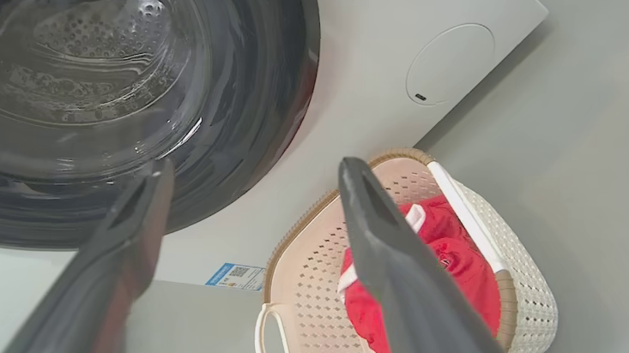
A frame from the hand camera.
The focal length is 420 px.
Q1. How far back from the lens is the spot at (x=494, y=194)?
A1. 0.516 metres

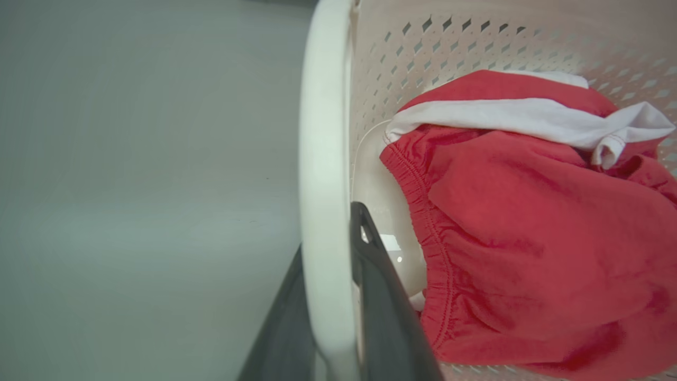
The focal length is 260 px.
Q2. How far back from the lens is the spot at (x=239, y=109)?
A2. 0.382 metres

